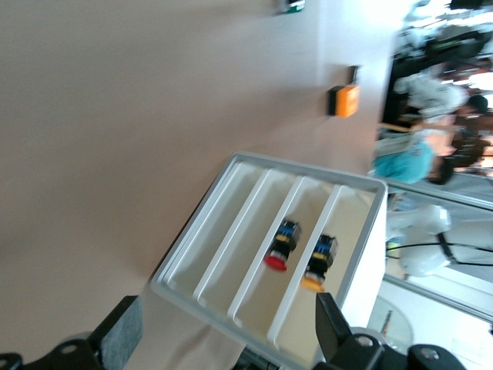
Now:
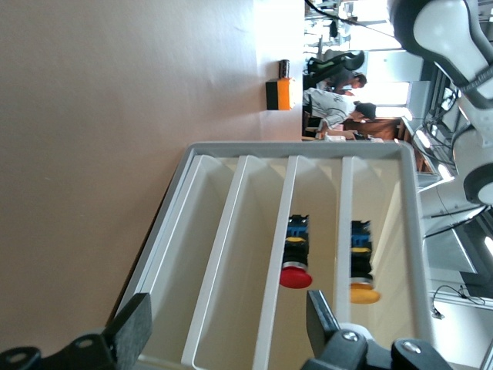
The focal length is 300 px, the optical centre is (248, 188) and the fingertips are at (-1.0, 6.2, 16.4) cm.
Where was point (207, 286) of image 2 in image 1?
[218, 255]
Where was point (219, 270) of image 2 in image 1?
[230, 246]
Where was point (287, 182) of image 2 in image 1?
[289, 196]
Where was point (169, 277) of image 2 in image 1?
[203, 243]
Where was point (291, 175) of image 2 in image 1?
[293, 191]
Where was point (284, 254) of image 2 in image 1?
[270, 247]
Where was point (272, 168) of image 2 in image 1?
[288, 181]
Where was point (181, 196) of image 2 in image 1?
[220, 190]
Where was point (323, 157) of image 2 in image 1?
[324, 181]
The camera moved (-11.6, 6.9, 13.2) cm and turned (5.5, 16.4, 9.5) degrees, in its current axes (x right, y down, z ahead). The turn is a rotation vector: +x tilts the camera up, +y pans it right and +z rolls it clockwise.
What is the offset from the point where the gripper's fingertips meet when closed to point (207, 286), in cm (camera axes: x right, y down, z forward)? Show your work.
Same point in image 1: (218, 255)
Lens distortion: small
Without the rotation = (218, 255) rotated by (-5.5, -16.4, -9.5) degrees = (140, 304)
Parallax in x = 140 − 207 = -67 px
Pixels from centre = 140 − 248 = -108 px
Depth = (focal length × move right − pixels from centre × move ahead) ÷ parallax = (300 × (-11.6) − (-108) × 13.2) ÷ (-67) = (-3480 − (-1425.6)) ÷ (-67) = -2054.4 ÷ (-67) = 30.7 cm
Right of the camera = (x − centre x) × depth ÷ focal length = (207 − 248) × 30.7 ÷ 300 = -4.2 cm
Down from the camera = (y − centre y) × depth ÷ focal length = (286 − 188) × 30.7 ÷ 300 = 10.0 cm
From the fingertips = (right, down, depth) − fingertips = (-4.2, 10.0, 30.7) − (-1.0, 6.2, 16.4) = (-3.2, 3.8, 14.3) cm
Would the fingertips close on that exact spot? no
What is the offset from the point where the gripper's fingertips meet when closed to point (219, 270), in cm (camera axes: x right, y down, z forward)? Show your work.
Same point in image 1: (230, 246)
Lens distortion: small
Without the rotation = (230, 246) rotated by (-5.5, -16.4, -9.5) degrees = (152, 291)
Parallax in x = 152 − 219 = -67 px
Pixels from centre = 152 − 248 = -96 px
Depth = (focal length × move right − pixels from centre × move ahead) ÷ parallax = (300 × (-11.6) − (-96) × 13.2) ÷ (-67) = (-3480 − (-1267.2)) ÷ (-67) = -2212.8 ÷ (-67) = 33.0 cm
Right of the camera = (x − centre x) × depth ÷ focal length = (219 − 248) × 33.0 ÷ 300 = -3.2 cm
Down from the camera = (y − centre y) × depth ÷ focal length = (270 − 188) × 33.0 ÷ 300 = 9.0 cm
From the fingertips = (right, down, depth) − fingertips = (-3.2, 9.0, 33.0) − (-1.0, 6.2, 16.4) = (-2.2, 2.8, 16.6) cm
Would the fingertips close on that exact spot? no
